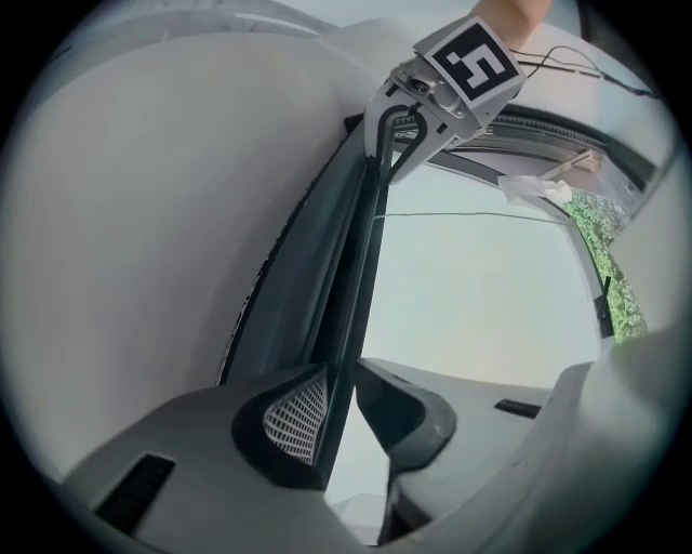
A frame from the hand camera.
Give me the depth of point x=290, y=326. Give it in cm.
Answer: Close to 10.7 cm.
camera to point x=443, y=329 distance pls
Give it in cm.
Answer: It's roughly 21.3 cm from the lens.
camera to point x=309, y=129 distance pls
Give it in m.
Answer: Looks like 0.246 m.
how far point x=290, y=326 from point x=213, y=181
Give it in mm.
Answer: Looks like 165 mm.
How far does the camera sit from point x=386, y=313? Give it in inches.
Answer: That's 9.0 in.
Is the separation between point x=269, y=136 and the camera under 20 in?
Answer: yes
